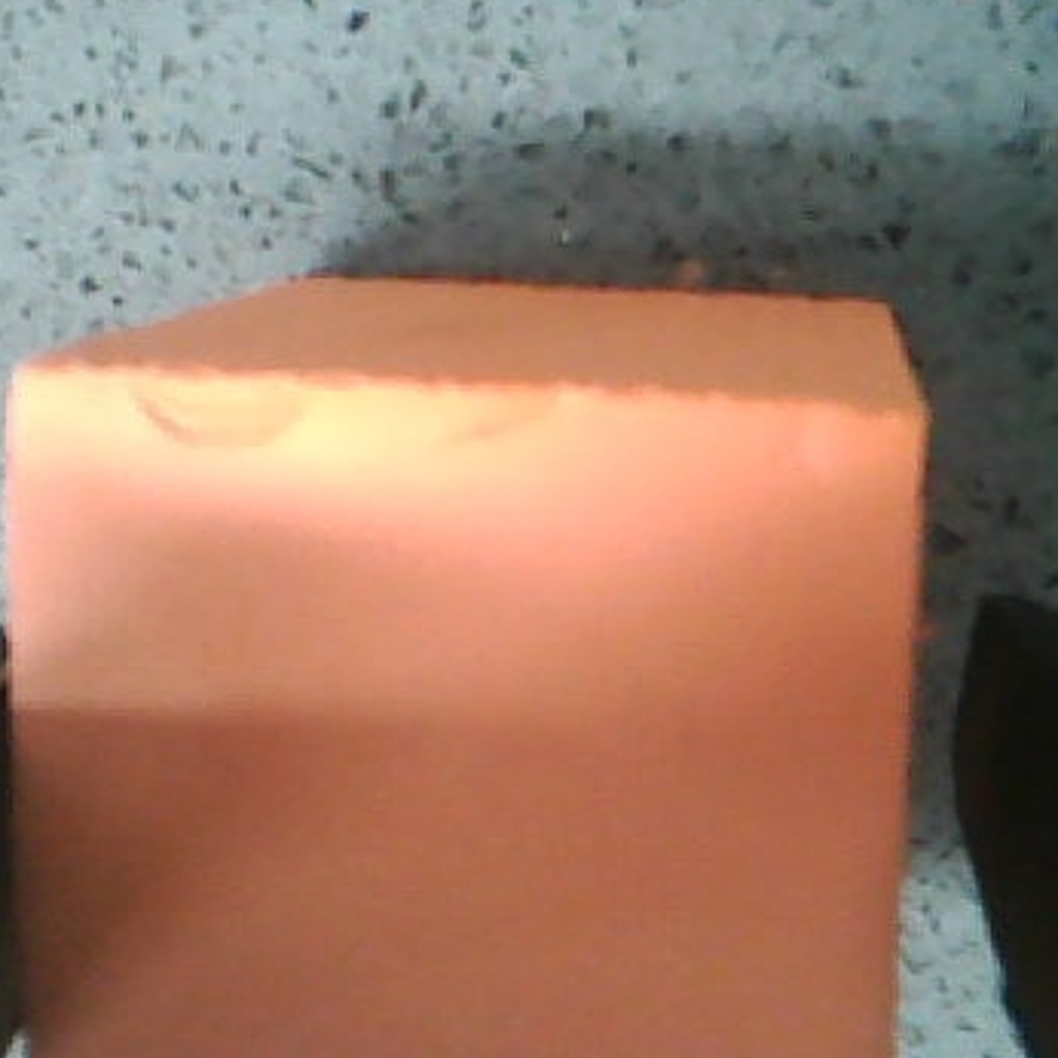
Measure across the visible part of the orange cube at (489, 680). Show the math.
Real span ≈ 5.8 cm
Endpoints: (13, 680), (912, 680)
Span in pixels = 912 - 13 = 899 px
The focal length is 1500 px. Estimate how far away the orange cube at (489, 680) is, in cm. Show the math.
Distance = focal length · real span / span in pixels = 1500 · 5.8 / 899 = 9.7 cm
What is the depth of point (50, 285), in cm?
16.4
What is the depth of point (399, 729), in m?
0.097
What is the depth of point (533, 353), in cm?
10.8
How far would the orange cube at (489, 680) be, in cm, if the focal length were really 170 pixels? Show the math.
Distance = focal length · real span / span in pixels = 170 · 5.8 / 899 = 1.1 cm
